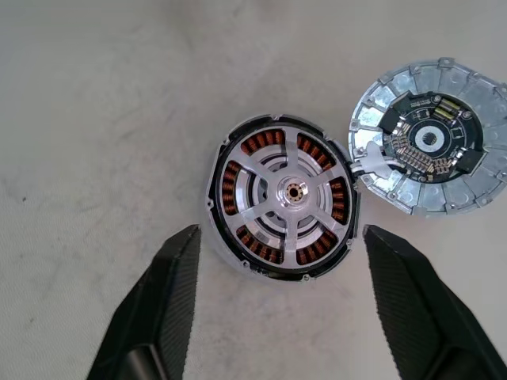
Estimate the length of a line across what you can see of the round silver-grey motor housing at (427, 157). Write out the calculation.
Actual size ≈ 8.7 cm
Opposite edges: (427, 60), (427, 214)
Size in pixels = 214 − 60 = 154 px
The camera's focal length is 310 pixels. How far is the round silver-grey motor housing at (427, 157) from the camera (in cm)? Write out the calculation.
Distance = focal length × actual size / size in pixels = 310 × 8.7 / 154 = 17.5 cm
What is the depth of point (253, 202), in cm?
16.7
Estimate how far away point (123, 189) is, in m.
0.165
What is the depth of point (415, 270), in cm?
7.7
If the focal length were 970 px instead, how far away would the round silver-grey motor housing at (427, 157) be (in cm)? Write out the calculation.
Distance = focal length × actual size / size in pixels = 970 × 8.7 / 154 = 54.8 cm
